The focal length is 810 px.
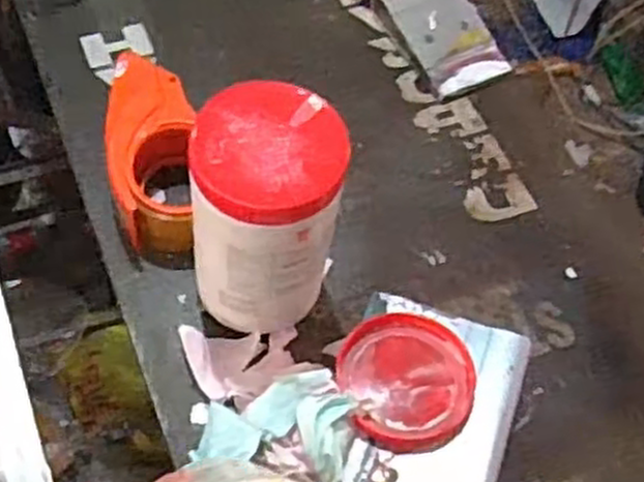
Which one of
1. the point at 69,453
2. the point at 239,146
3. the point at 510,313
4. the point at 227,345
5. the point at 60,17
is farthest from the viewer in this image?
the point at 69,453

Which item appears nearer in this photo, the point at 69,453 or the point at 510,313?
the point at 510,313

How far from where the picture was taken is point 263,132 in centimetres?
48.9

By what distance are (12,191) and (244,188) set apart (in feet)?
4.226

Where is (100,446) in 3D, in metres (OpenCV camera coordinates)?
(-0.382, 0.355, 1.356)

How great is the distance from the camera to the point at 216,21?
770mm

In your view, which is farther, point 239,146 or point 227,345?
point 227,345

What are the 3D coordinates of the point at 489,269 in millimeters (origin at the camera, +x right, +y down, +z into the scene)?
(131, 24, 662)

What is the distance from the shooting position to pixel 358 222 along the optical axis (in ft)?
2.162

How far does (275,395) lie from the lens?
546mm

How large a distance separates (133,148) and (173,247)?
0.080 metres

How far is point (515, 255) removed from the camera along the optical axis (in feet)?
2.205

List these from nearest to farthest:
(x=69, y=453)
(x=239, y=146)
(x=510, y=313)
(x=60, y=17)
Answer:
1. (x=239, y=146)
2. (x=510, y=313)
3. (x=60, y=17)
4. (x=69, y=453)

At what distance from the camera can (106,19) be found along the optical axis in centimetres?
75.0

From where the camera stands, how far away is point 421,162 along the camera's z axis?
0.700 metres

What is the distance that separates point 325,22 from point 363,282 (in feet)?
0.913

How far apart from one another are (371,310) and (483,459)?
0.443ft

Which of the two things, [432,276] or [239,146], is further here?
[432,276]

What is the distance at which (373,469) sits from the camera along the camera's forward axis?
548mm

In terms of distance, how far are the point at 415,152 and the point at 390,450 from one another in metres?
0.266

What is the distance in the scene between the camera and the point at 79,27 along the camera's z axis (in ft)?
2.427

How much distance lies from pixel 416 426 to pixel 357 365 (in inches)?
2.33

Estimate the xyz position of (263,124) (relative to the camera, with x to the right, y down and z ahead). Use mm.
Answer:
(-36, -69, 493)
